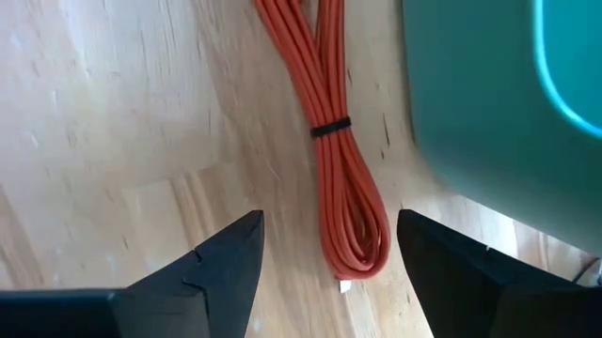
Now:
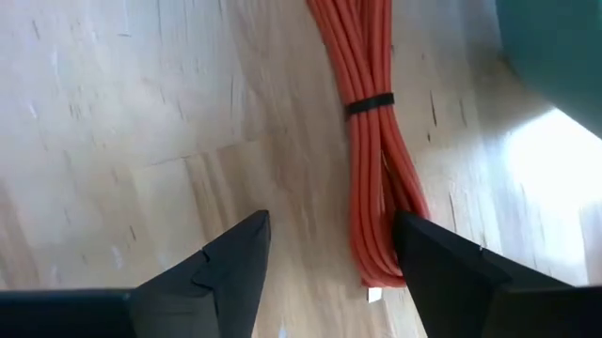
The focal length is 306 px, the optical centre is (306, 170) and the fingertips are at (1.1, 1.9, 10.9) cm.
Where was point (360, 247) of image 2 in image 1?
[329, 247]
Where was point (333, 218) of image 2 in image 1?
[299, 224]
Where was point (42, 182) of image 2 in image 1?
[45, 202]
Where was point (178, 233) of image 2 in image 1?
[165, 242]
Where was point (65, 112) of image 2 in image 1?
[64, 141]
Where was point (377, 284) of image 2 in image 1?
[346, 278]
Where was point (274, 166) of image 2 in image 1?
[248, 184]
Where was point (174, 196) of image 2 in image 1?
[161, 211]
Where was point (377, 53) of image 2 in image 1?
[334, 84]
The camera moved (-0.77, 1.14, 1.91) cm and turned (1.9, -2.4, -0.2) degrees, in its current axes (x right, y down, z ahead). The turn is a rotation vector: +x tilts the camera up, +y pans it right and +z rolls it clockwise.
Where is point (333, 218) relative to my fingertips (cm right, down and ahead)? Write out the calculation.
Same point in image 1: (299, 224)
Lens distortion: small
Without the rotation = (299, 224) rotated by (-1.9, 2.4, 0.2) degrees = (312, 235)
Shift in x = 312 - 333 = -21 px
Pixels from centre = 312 - 306 = 6 px
Depth = (focal length * move right - pixels from centre * move ahead) / shift = (306 * (-0.77) - 6 * 1.91) / (-21) = (-235.62 - 11.46) / (-21) = -247.08 / (-21) = 11.8 cm
Right of the camera = (x - centre x) * depth / focal length = (333 - 306) * 11.8 / 306 = 1.0 cm
Down from the camera = (y - centre y) * depth / focal length = (218 - 170) * 11.8 / 306 = 1.9 cm
Offset = (right, down, depth) - fingertips = (1.0, 1.9, 11.8) - (1.1, 1.9, 10.9) = (-0.1, 0.0, 0.9) cm
Between the fingers? maybe
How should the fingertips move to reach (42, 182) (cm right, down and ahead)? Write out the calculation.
Same point in image 1: (45, 202)
Lens distortion: small
Without the rotation = (45, 202) rotated by (-1.9, 2.4, 0.2) degrees = (65, 210)
Shift in y = 210 - 182 = 28 px
Pixels from centre = 210 - 170 = 40 px
Depth = (focal length * move down - pixels from centre * move ahead) / shift = (306 * 1.14 - 40 * 1.91) / 28 = (348.84 - 76.4) / 28 = 272.44 / 28 = 9.7 cm
Right of the camera = (x - centre x) * depth / focal length = (42 - 306) * 9.7 / 306 = -8.4 cm
Down from the camera = (y - centre y) * depth / focal length = (182 - 170) * 9.7 / 306 = 0.4 cm
Offset = (right, down, depth) - fingertips = (-8.4, 0.4, 9.7) - (1.1, 1.9, 10.9) = (-9.5, -1.5, -1.2) cm
Between the fingers? no
